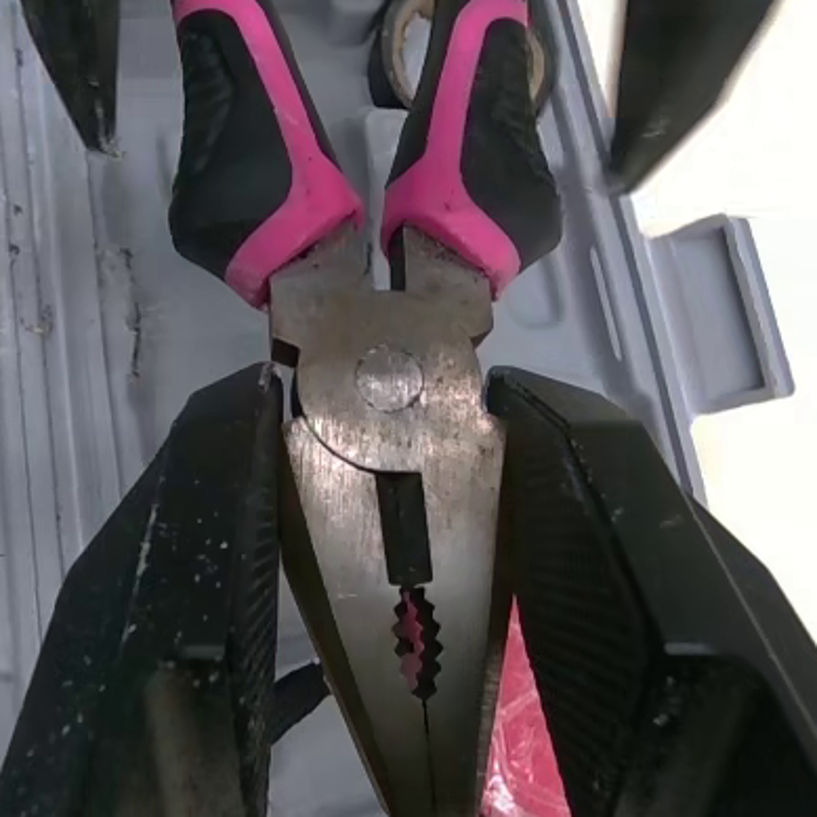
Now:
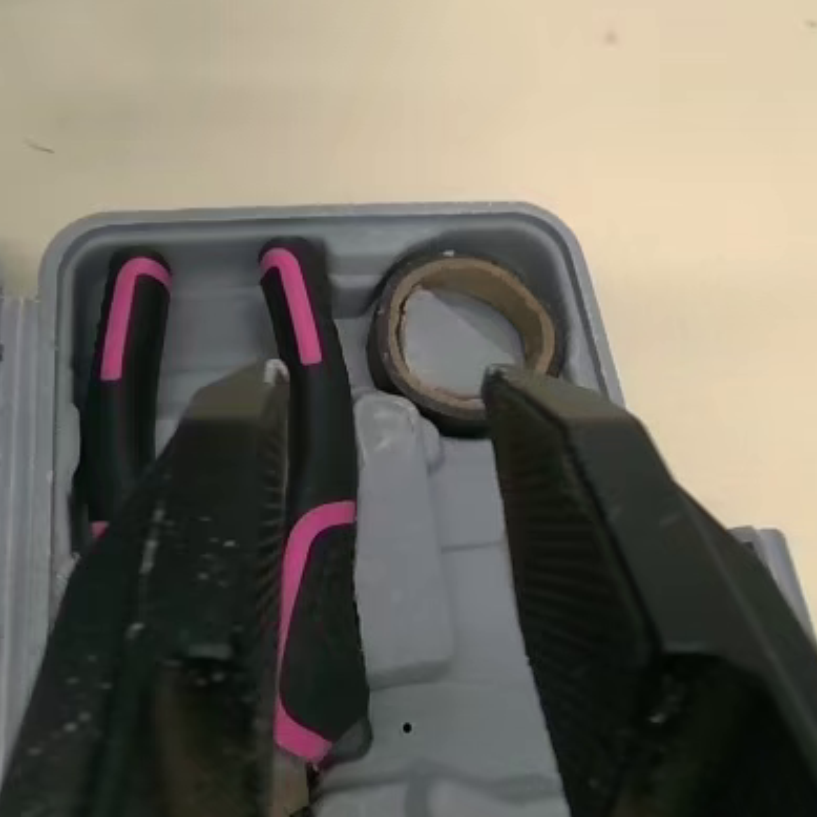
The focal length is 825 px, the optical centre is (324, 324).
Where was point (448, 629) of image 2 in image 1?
hidden
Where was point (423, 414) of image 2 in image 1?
hidden
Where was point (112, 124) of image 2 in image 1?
out of view
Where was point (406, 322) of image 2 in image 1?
[406, 47]
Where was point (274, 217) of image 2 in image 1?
out of view
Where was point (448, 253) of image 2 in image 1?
out of view
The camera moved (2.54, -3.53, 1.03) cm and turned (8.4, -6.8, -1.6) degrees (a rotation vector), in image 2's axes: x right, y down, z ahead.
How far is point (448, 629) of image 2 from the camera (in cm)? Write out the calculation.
Match in image 1: hidden, so can't triangulate
Depth: about 15.8 cm
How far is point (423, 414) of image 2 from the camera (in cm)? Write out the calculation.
Match in image 1: hidden, so can't triangulate
Depth: about 17.7 cm
